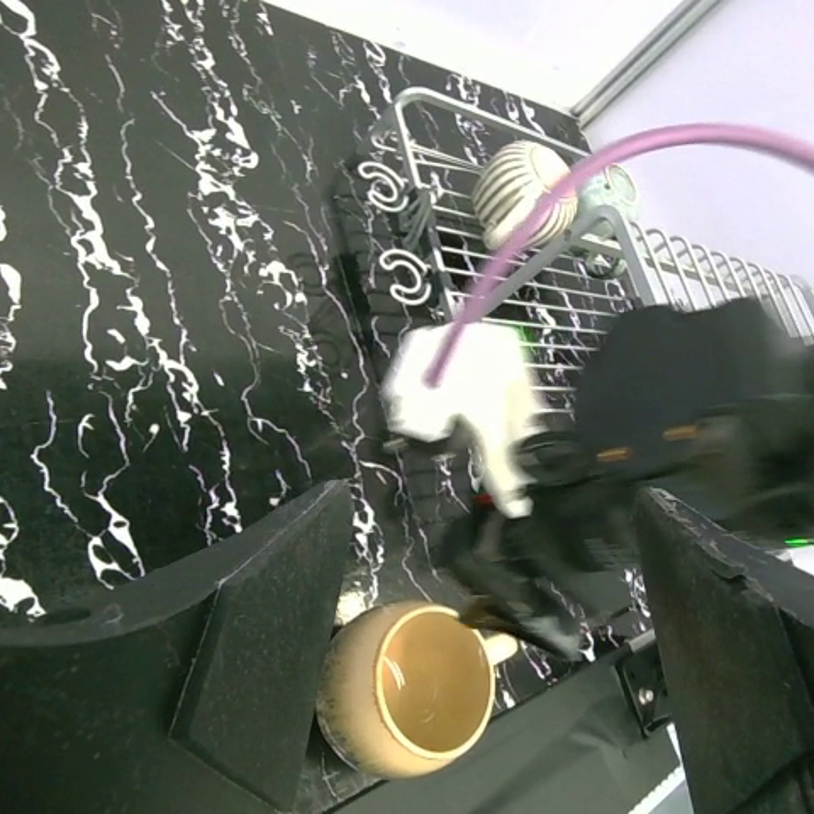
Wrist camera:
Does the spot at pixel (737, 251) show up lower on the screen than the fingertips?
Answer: No.
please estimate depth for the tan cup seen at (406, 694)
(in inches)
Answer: Depth: 17.1in.
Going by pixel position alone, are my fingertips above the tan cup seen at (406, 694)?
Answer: Yes.
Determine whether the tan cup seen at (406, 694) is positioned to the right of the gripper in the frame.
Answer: no
